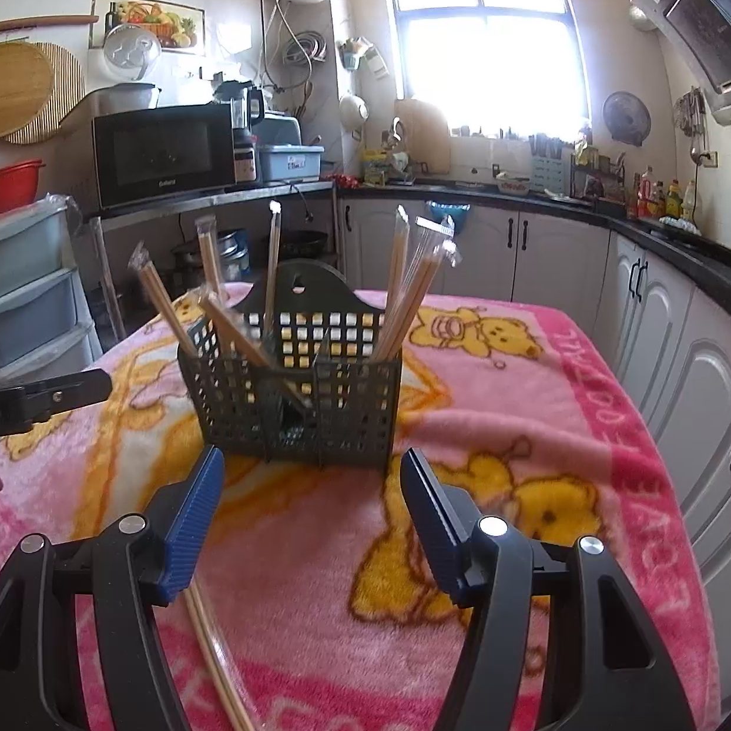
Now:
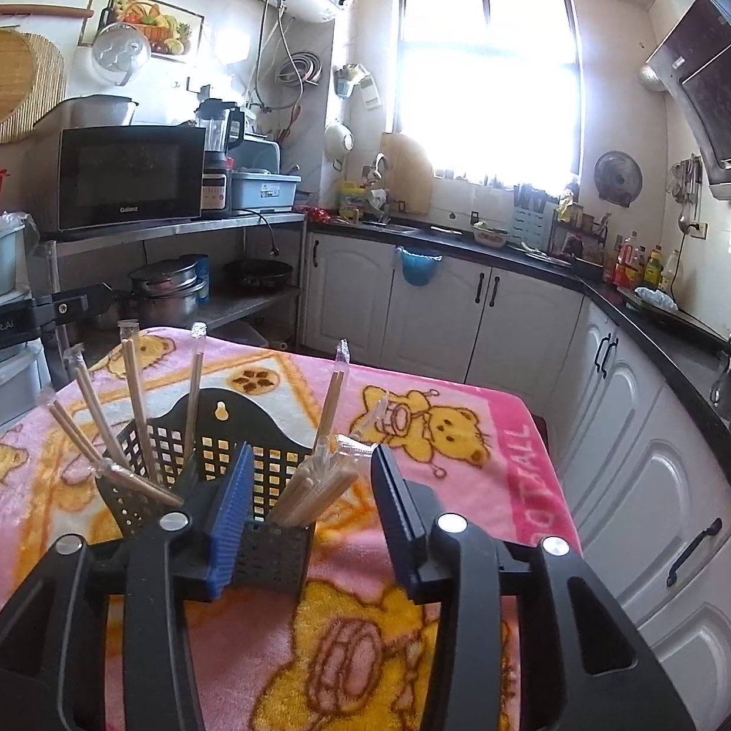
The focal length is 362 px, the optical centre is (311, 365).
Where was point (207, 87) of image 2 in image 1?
[220, 74]
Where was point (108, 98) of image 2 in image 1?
[132, 86]
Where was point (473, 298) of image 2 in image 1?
[505, 244]
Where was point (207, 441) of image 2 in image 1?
[285, 318]
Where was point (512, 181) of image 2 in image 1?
[527, 132]
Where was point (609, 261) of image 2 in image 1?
[630, 199]
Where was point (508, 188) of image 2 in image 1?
[524, 139]
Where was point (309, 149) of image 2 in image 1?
[327, 122]
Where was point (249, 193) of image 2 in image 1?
[277, 165]
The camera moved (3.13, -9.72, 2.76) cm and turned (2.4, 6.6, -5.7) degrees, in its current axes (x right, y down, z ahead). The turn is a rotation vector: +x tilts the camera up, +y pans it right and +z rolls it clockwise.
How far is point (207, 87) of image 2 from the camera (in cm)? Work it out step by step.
Match in image 1: (220, 74)
Lens distortion: too large to triangulate
Depth by eye ≈ 117.4 cm
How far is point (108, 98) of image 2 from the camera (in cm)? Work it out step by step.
Match in image 1: (132, 86)
Lens distortion: too large to triangulate
Depth by eye ≈ 59.6 cm
